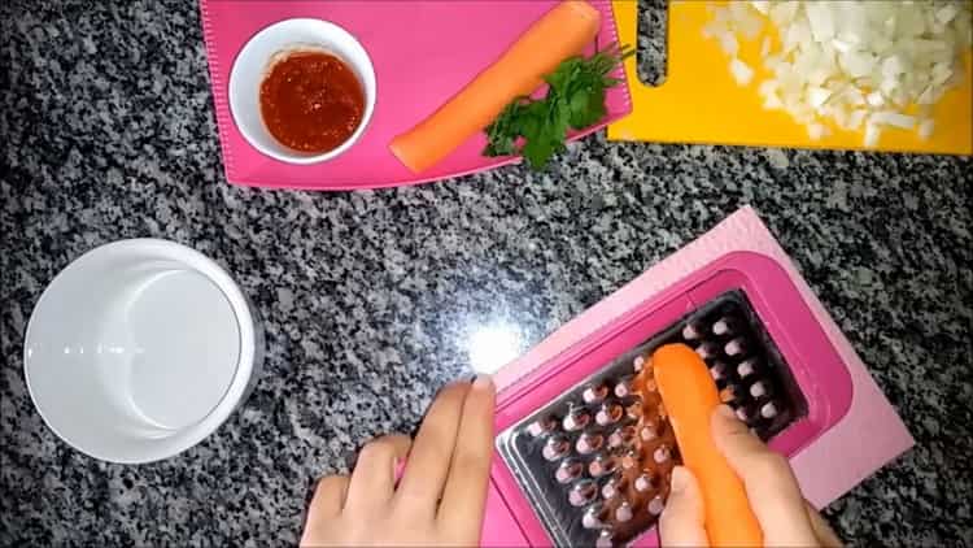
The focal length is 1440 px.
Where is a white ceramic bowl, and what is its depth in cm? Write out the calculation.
Pixel: (140, 351)
Edge pixels: (29, 390), (249, 309)
Apparent size = sqrt((249 - 29)**2 + (390 - 309)**2) = 234 px
Physical size ~ 11.1 cm
Distance = focal length * physical size / apparent size = 1440 * 11.1 / 234 = 68.3 cm
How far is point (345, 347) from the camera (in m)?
0.71
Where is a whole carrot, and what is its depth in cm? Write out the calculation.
Pixel: (702, 448)
Edge pixels: (668, 344), (738, 544)
Apparent size = sqrt((738 - 668)**2 + (544 - 344)**2) = 212 px
Physical size ~ 9.5 cm
Distance = focal length * physical size / apparent size = 1440 * 9.5 / 212 = 64.5 cm
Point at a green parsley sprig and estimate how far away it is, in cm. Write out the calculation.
Pixel: (557, 108)
Edge pixels: (484, 155), (633, 48)
Apparent size = sqrt((633 - 484)**2 + (155 - 48)**2) = 183 px
Physical size ~ 8.7 cm
Distance = focal length * physical size / apparent size = 1440 * 8.7 / 183 = 68.5 cm
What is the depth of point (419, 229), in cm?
72.0
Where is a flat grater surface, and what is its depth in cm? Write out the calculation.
Pixel: (632, 431)
Edge pixels: (531, 501), (769, 338)
Apparent size = sqrt((769 - 531)**2 + (501 - 338)**2) = 288 px
Physical size ~ 13.4 cm
Distance = focal length * physical size / apparent size = 1440 * 13.4 / 288 = 67.0 cm
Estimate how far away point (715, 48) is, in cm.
71.8
